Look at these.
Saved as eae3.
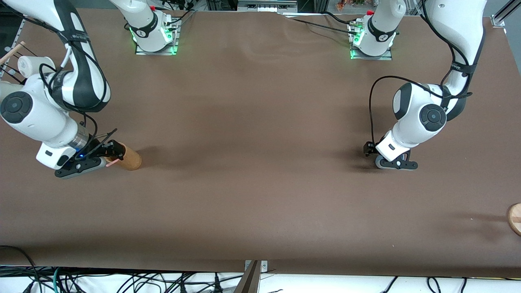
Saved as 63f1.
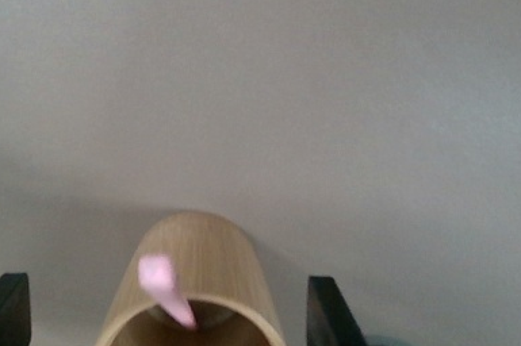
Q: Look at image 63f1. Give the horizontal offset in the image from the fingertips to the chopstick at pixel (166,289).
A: 6 millimeters to the left.
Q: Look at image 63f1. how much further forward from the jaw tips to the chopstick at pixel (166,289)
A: 43 millimeters.
